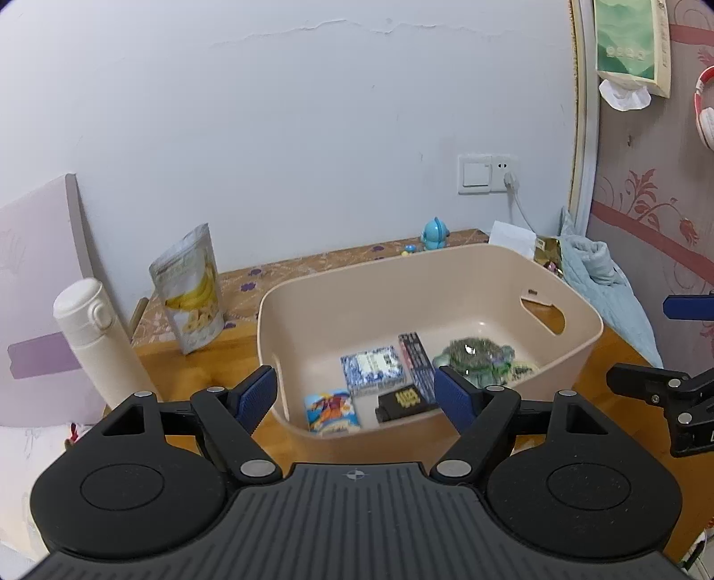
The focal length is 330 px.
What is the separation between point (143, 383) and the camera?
1.021ft

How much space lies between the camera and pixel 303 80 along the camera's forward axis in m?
0.51

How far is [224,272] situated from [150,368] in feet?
0.93

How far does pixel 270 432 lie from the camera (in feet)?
1.05

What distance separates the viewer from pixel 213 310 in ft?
1.51

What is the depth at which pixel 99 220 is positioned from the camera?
512 millimetres

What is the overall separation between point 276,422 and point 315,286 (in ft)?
0.51

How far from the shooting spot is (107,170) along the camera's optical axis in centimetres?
47.3

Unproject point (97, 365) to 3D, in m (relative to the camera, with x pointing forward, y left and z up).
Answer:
(0.253, 0.258, -0.074)

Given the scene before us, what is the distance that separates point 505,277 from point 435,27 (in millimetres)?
523

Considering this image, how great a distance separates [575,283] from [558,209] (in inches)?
13.14

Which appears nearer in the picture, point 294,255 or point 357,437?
point 357,437

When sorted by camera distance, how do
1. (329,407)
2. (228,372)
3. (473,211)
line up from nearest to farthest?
(329,407)
(228,372)
(473,211)

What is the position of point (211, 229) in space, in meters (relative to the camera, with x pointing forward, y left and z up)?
(0.598, 0.280, 0.123)

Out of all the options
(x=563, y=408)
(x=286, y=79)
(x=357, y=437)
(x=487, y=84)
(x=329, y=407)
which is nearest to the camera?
(x=563, y=408)

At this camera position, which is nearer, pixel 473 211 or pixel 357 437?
pixel 357 437

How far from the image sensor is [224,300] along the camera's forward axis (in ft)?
1.81

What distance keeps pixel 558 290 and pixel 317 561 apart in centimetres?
35.2

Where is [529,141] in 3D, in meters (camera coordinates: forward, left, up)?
(0.671, -0.424, 0.367)

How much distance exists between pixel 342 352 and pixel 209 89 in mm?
500

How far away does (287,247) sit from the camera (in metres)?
0.66

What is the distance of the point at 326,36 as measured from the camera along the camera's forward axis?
0.47 meters

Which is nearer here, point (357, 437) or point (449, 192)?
point (357, 437)
